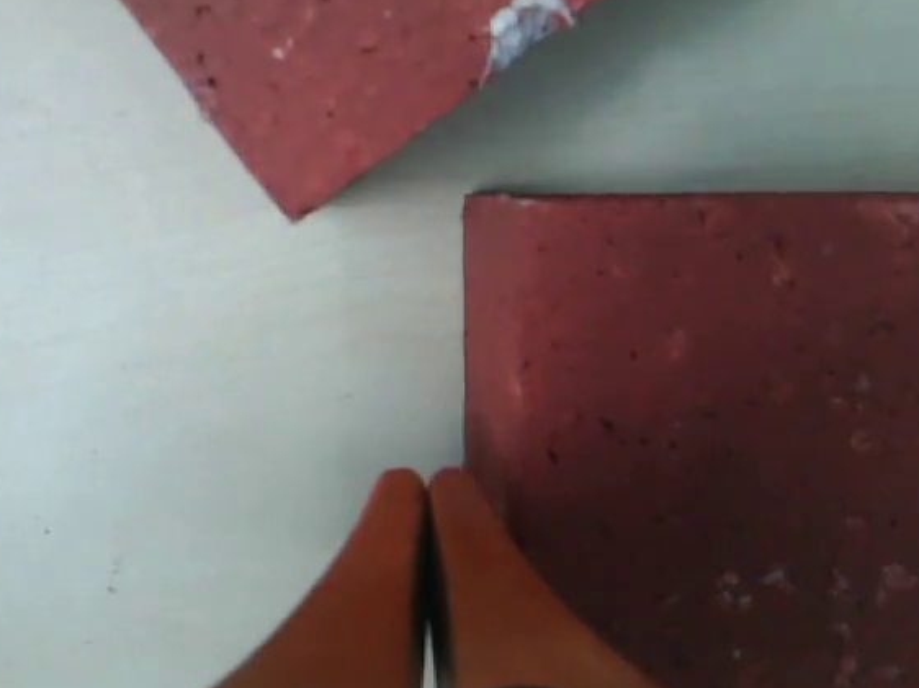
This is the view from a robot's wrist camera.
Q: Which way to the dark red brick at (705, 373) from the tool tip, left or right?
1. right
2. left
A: 1.
